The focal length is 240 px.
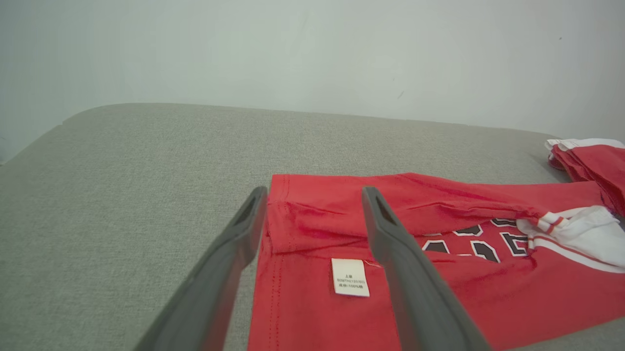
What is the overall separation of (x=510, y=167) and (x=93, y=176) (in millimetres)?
535

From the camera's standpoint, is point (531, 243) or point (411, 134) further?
point (411, 134)

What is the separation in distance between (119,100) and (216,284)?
2.162ft

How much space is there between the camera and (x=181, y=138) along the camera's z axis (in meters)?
0.30

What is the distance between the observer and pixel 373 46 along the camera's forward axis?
0.53 meters

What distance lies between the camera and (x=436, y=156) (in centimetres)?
33.9

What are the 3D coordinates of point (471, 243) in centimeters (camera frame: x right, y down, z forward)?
(15.1, 7.1, 22.0)

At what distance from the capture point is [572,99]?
680 mm

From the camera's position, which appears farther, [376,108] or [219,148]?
[376,108]

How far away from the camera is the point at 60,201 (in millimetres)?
210

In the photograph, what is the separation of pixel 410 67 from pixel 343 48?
6.89 inches

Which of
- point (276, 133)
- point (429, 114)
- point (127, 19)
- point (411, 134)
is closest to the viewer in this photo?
point (276, 133)

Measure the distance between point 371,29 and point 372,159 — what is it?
14.03 inches

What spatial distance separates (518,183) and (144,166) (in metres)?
0.47

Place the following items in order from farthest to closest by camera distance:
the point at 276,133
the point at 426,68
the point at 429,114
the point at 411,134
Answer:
1. the point at 429,114
2. the point at 426,68
3. the point at 411,134
4. the point at 276,133

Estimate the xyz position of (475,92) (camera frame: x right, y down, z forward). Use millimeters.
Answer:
(444, -205, 630)

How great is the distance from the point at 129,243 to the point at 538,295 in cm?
33.8

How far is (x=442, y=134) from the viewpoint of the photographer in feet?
1.37

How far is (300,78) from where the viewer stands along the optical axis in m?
0.56

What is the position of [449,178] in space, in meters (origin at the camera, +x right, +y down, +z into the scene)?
(0.175, 0.012, 0.299)

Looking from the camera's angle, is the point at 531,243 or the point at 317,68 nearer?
the point at 531,243

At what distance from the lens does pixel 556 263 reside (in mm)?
207

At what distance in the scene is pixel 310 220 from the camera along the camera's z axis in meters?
0.19
